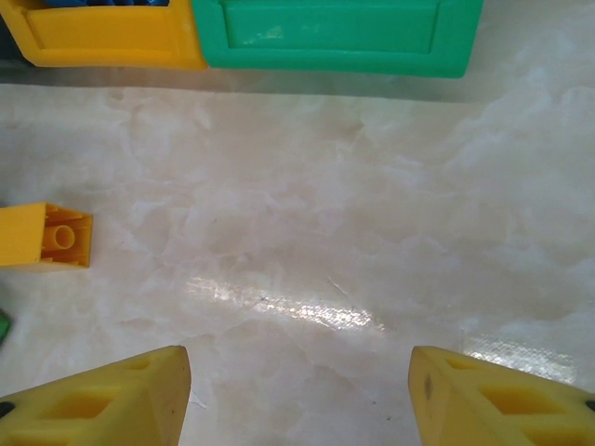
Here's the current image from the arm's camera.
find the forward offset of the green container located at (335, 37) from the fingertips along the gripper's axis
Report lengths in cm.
10.4

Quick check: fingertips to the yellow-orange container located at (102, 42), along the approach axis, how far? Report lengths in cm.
14.6

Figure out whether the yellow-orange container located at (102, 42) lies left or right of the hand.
left

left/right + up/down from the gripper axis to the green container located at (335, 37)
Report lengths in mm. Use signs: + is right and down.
(+16, -78)

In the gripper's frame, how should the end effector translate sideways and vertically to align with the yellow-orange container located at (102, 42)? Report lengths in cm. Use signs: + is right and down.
(-10.3, -7.7)

